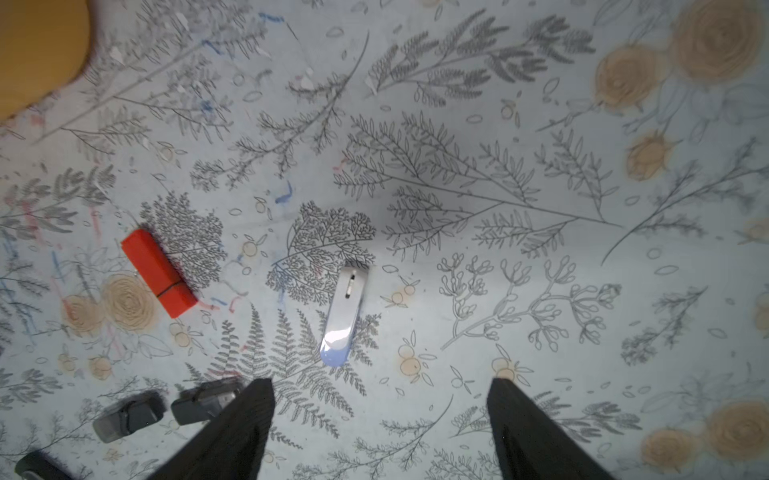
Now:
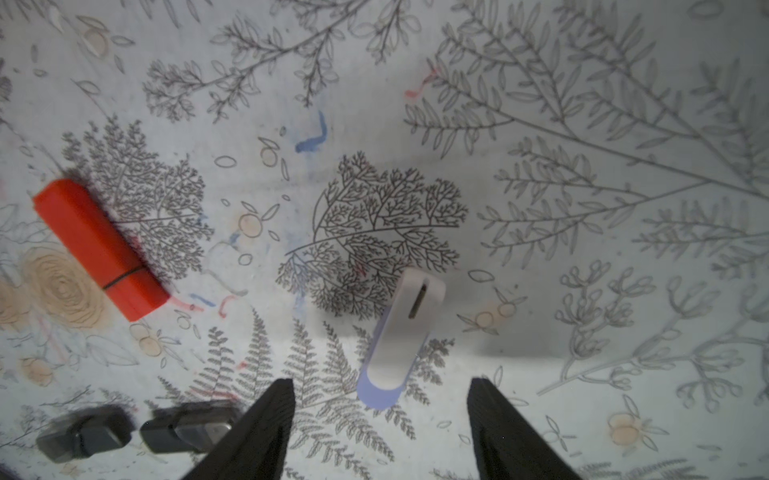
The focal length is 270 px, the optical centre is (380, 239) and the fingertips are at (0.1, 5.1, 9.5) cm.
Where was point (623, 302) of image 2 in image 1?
[477, 278]
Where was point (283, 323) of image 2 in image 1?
[271, 312]
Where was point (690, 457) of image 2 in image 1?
[553, 389]
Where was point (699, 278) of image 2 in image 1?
[517, 259]
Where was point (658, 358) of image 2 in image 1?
[509, 314]
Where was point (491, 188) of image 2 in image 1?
[386, 215]
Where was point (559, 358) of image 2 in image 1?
[449, 320]
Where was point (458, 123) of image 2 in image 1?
[363, 181]
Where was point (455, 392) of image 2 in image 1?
[387, 353]
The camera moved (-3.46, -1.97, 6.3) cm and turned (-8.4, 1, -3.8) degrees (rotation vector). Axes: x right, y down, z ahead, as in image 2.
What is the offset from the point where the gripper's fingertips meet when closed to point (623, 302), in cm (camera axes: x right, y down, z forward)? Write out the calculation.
In image 1: (477, 278)
Lens distortion: small
Without the rotation = (477, 278) rotated by (8.4, -1, 3.8) degrees = (469, 244)
Disparity in x = 469 − 623 = -154 px
Pixels from centre = 469 − 380 = 89 px
Depth = (focal length × move right − pixels from centre × move ahead) ÷ disparity = (270 × (-3.46) − 89 × 6.3) ÷ (-154) = (-934.2 − 560.7) ÷ (-154) = -1494.9 ÷ (-154) = 9.7 cm
Right of the camera ≈ 8.8 cm
Down from the camera ≈ 2.1 cm
From the fingertips = (right, down, depth) − fingertips = (8.8, 2.1, 9.7) − (0.1, 5.1, 9.5) = (8.7, -3.0, 0.2) cm
Would the fingertips close on that exact spot? no
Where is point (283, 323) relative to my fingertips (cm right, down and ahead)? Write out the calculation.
In image 1: (271, 312)
Lens distortion: small
Without the rotation = (271, 312) rotated by (8.4, -1, 3.8) degrees = (265, 264)
Disparity in y = 264 − 323 = -59 px
Pixels from centre = 264 − 239 = 25 px
Depth = (focal length × move down − pixels from centre × move ahead) ÷ disparity = (270 × (-1.97) − 25 × 6.3) ÷ (-59) = (-531.9 − 157.5) ÷ (-59) = -689.4 ÷ (-59) = 11.7 cm
Right of the camera ≈ -4.2 cm
Down from the camera ≈ 3.4 cm
From the fingertips = (right, down, depth) − fingertips = (-4.2, 3.4, 11.7) − (0.1, 5.1, 9.5) = (-4.3, -1.7, 2.2) cm
Would the fingertips close on that exact spot? no
